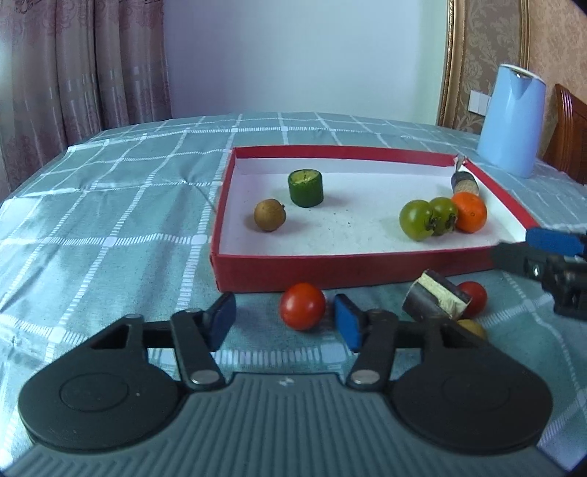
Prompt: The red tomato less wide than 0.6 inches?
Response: No.

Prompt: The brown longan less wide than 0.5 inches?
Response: No.

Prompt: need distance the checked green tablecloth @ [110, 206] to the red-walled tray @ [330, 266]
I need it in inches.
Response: About 9.8 inches.

